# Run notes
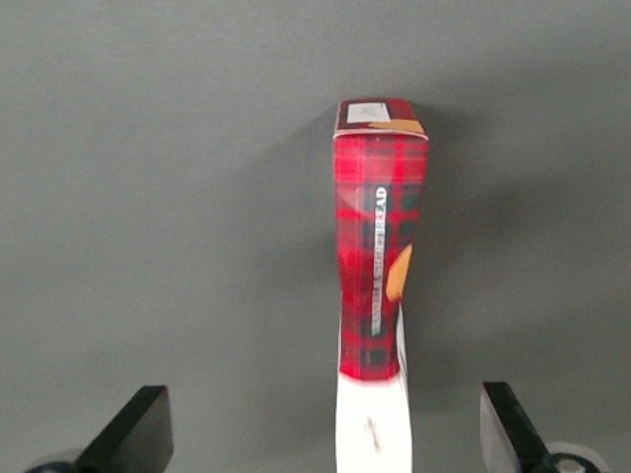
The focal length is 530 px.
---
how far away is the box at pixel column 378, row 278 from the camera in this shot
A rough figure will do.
Maybe 236 millimeters.

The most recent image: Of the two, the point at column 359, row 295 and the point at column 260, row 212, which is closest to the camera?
The nearer one is the point at column 359, row 295.

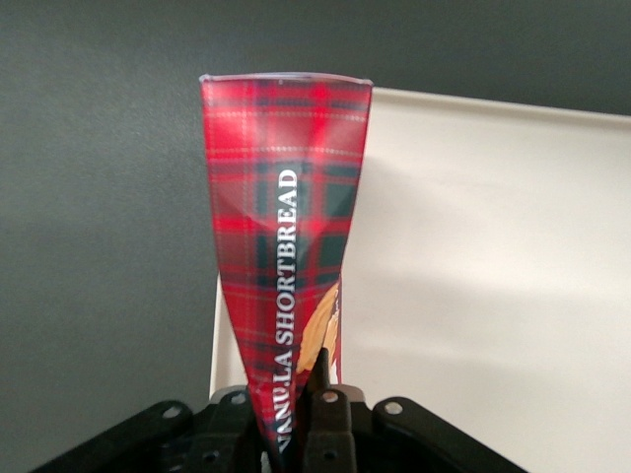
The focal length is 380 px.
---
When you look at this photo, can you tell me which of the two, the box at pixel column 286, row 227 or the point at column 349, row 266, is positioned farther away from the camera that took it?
The farther one is the point at column 349, row 266.

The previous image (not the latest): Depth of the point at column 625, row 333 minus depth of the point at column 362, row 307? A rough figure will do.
Something like 116 millimeters.

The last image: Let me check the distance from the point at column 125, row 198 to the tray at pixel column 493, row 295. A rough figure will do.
Estimated: 252 millimeters.

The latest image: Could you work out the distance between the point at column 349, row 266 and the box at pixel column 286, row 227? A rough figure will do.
It's about 166 millimeters.

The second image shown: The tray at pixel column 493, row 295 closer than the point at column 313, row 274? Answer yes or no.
no

